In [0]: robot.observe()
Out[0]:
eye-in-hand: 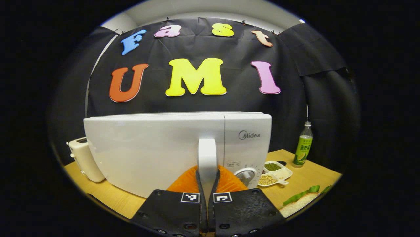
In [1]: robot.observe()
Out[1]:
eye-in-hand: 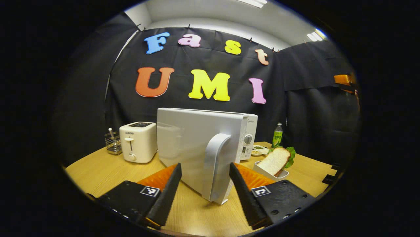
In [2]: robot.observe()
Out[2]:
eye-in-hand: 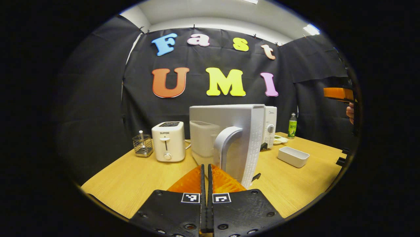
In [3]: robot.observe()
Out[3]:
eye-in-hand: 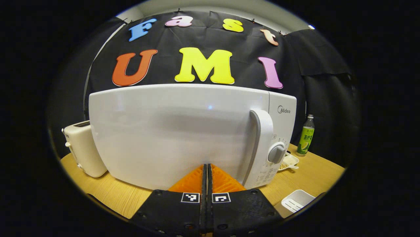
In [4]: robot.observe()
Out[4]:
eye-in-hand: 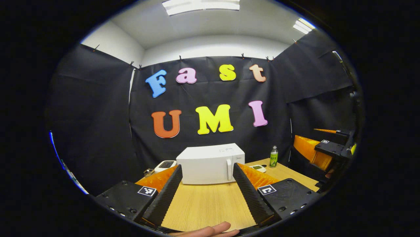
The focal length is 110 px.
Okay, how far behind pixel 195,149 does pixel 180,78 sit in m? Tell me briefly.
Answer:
Close to 0.293 metres.
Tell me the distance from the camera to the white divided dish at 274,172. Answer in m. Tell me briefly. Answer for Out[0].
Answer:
Its depth is about 0.290 metres.
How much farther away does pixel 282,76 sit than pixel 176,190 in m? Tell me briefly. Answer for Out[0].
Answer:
Roughly 0.534 metres.
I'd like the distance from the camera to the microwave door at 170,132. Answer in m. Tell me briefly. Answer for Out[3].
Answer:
The depth is 0.134 metres.
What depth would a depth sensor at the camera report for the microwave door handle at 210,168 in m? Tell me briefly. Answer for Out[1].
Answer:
Approximately 0.147 metres.
